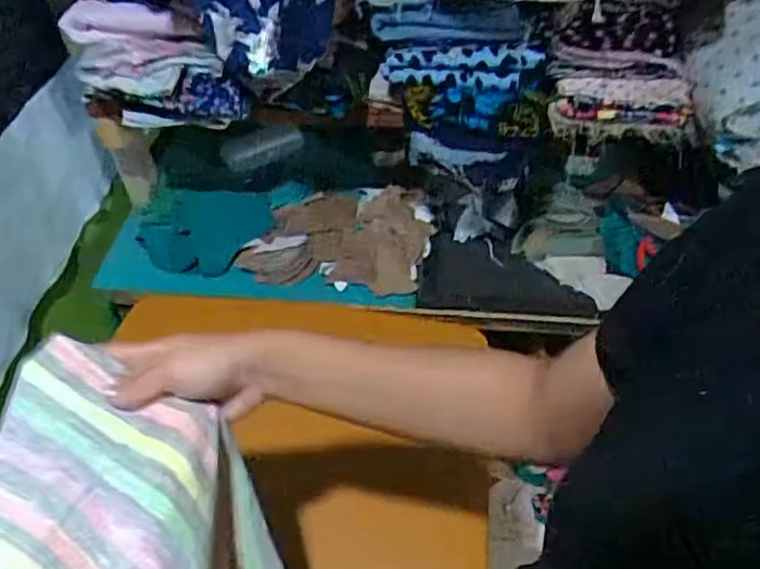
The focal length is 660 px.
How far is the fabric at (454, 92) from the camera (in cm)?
80.3
